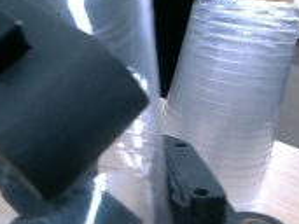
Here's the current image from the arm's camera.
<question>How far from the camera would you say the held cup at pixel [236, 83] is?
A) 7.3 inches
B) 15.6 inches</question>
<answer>A</answer>
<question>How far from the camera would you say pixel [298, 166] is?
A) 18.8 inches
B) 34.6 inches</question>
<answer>A</answer>
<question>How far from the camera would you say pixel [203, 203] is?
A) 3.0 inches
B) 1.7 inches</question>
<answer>A</answer>
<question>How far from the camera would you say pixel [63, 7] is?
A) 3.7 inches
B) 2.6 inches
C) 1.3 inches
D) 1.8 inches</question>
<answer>A</answer>
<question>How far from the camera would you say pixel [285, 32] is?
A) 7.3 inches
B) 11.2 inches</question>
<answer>A</answer>
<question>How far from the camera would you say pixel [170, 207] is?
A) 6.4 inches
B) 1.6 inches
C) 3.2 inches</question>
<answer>C</answer>
